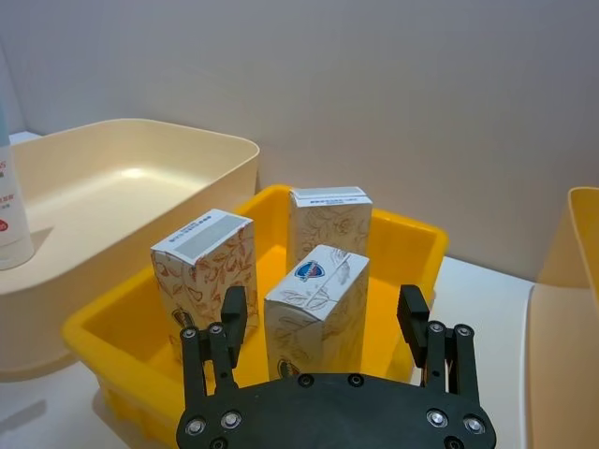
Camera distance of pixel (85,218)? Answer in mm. 439mm
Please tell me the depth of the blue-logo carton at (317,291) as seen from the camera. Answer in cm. 18.8cm
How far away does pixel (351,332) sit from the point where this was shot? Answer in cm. 21.8cm
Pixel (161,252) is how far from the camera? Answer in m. 0.215m
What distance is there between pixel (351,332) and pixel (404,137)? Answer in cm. 24.2cm
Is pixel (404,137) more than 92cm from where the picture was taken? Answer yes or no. no
